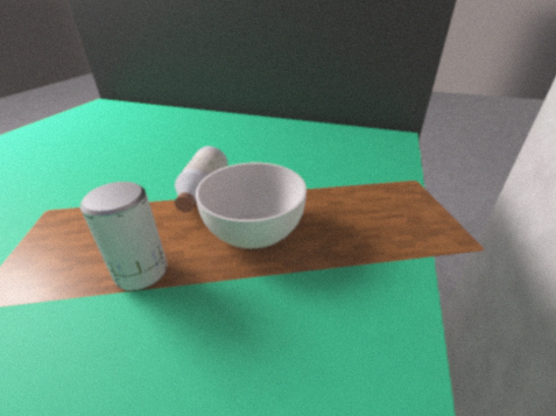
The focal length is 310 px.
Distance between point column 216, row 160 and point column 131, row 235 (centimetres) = 25
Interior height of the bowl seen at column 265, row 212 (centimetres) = 7
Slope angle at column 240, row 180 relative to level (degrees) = 79
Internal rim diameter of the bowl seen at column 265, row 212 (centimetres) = 15
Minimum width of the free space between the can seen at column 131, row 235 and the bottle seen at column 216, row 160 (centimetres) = 8
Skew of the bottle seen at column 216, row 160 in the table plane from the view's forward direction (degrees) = 8
